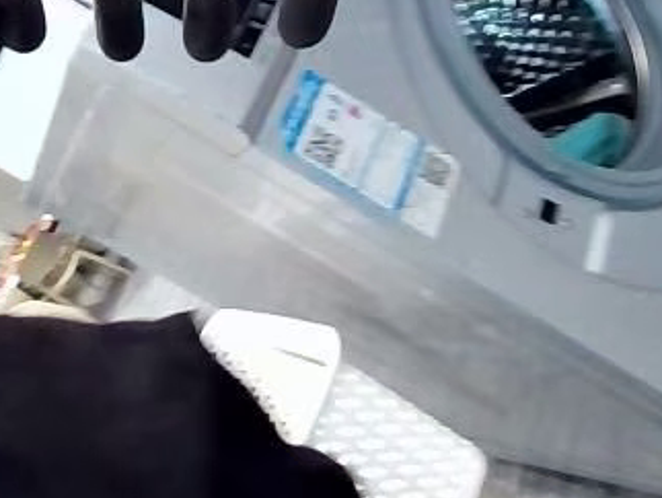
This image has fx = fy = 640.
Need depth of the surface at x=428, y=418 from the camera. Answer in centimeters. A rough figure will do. 40 cm
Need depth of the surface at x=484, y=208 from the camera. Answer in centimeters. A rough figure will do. 41 cm
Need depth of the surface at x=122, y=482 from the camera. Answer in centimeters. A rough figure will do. 9 cm
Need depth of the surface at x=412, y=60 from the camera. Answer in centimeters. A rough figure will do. 39 cm
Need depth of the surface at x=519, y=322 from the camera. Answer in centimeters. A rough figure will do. 41 cm
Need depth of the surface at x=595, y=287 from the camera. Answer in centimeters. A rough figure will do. 45 cm
